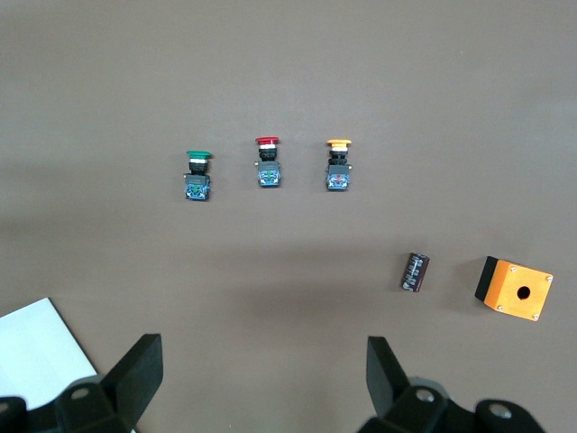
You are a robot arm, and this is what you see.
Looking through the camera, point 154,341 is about 0.144 m away.
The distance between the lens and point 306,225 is 0.596 m.
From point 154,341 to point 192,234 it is 0.471 m.
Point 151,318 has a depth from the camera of 0.617 m.
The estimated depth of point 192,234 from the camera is 0.601 m.
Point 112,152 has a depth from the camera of 0.587 m.
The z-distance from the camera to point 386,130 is 0.577 m.
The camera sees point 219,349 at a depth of 0.622 m.
